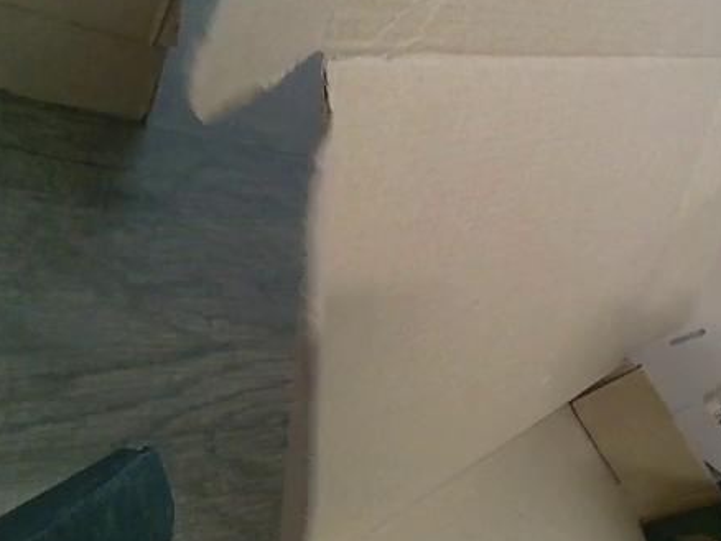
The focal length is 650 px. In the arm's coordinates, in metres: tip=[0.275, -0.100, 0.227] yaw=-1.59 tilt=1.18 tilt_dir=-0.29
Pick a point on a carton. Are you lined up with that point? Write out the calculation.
Carton: pixel (529, 20)
Spot straight below the gripper: below the image
Error right in the image ≈ 0.026 m
Error up in the image ≈ 0.138 m
Image right, in the arm's axes = (cos(yaw), sin(yaw)) = (cos(-1.59), sin(-1.59)) = (-0.019, -1.000)
Image up, in the arm's axes = (-sin(yaw), cos(yaw)) = (1.000, -0.019)
Move = error right × image right + error up × image up = 0.026 × (-0.019, -1.000) + 0.138 × (1.000, -0.019) = (0.138, -0.029) m
Goal = tip + move = (0.275, -0.100) + (0.138, -0.029) = (0.413, -0.129) m
Length of the move = √(0.138² + (-0.029)²) = 0.141 m
Lined up (within 0.02 m)? 0.141 ≥ 0.02, so no
